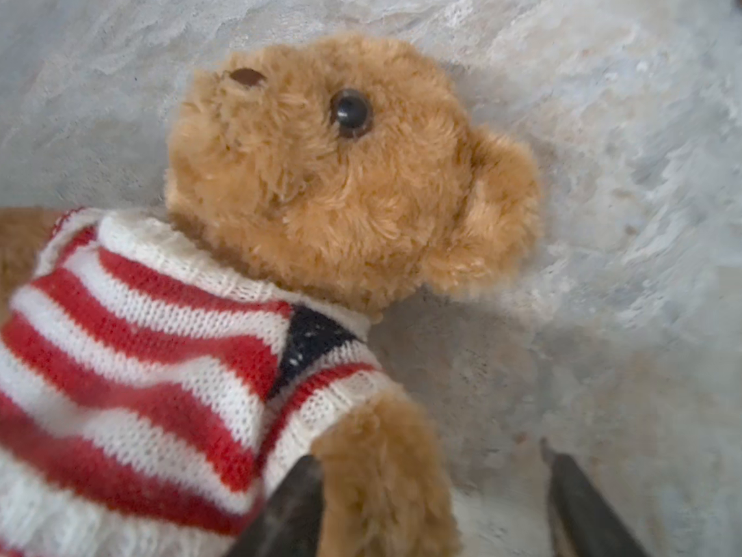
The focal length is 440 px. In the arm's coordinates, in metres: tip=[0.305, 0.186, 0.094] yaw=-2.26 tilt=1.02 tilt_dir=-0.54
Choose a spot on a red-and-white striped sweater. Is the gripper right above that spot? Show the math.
Red-and-white striped sweater: pixel (108, 437)
Spot straight below the gripper: (473, 492)
Error right in the image ≈ -0.077 m
Error up in the image ≈ 0.010 m
Image right, in the arm's axes = (cos(yaw), sin(yaw)) = (cos(-2.26), sin(-2.26)) = (-0.636, -0.772)
Image up, in the arm's axes = (-sin(yaw), cos(yaw)) = (0.772, -0.636)
Move = error right × image right + error up × image up = -0.077 × (-0.636, -0.772) + 0.010 × (0.772, -0.636) = (0.057, 0.053) m
New position = tip + move = (0.305, 0.186) + (0.057, 0.053) = (0.362, 0.239) m
Length of the move = √(0.057² + 0.053²) = 0.078 m
Lined up (within 0.02 m)? 0.078 ≥ 0.02, so no
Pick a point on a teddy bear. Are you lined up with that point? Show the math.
Teddy bear: pixel (177, 361)
Spot straight below the gripper: (473, 492)
Error right in the image ≈ -0.068 m
Error up in the image ≈ 0.029 m
Image right, in the arm's axes = (cos(yaw), sin(yaw)) = (cos(-2.26), sin(-2.26)) = (-0.636, -0.772)
Image up, in the arm's axes = (-sin(yaw), cos(yaw)) = (0.772, -0.636)
Move = error right × image right + error up × image up = -0.068 × (-0.636, -0.772) + 0.029 × (0.772, -0.636) = (0.066, 0.034) m
New position = tip + move = (0.305, 0.186) + (0.066, 0.034) = (0.371, 0.220) m
Length of the move = √(0.066² + 0.034²) = 0.074 m
Lined up (within 0.02 m)? 0.074 ≥ 0.02, so no
